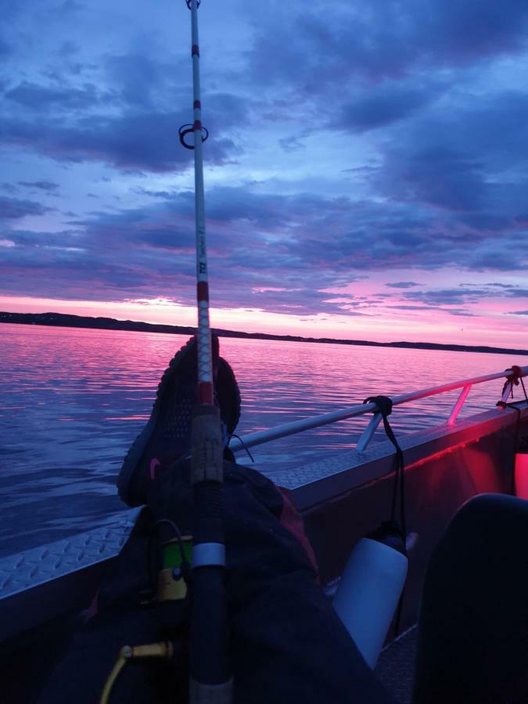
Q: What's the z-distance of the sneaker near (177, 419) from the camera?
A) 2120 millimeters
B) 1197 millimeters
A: B
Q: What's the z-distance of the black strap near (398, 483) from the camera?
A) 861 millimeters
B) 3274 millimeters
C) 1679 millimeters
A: C
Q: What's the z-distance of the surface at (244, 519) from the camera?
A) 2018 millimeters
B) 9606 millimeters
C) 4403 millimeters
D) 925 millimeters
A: D
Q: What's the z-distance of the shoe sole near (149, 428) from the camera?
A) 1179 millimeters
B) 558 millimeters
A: A
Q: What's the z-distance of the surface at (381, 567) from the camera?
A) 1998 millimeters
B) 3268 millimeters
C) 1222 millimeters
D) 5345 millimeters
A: C
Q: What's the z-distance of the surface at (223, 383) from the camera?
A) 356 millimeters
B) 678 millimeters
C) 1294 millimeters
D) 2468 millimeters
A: C
